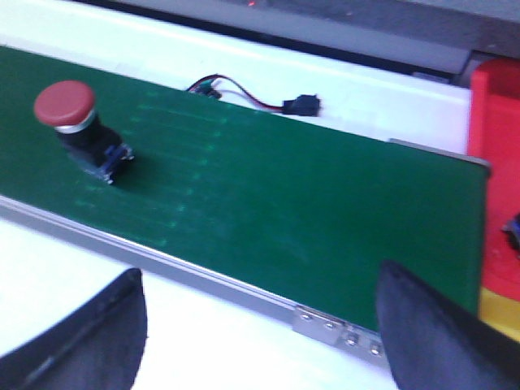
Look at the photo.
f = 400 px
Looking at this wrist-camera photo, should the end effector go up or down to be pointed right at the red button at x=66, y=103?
Up
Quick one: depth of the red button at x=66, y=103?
9.6 inches
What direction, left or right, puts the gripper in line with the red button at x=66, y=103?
Left
